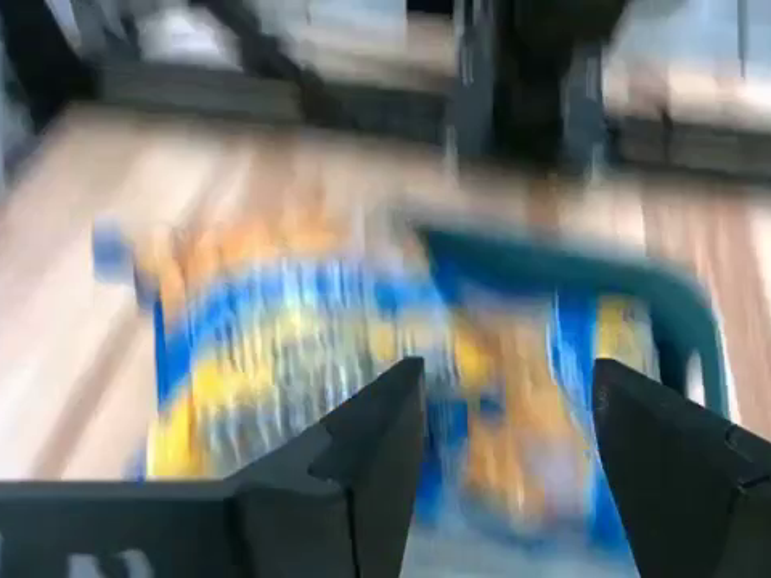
<question>left or right of the jaws: the teal bin at column 672, row 313
a. right
b. left</question>
<answer>a</answer>
<question>Does the TCP fall short of the teal bin at column 672, row 313 after 30 cm along its heading?
a. No
b. Yes</question>
<answer>a</answer>
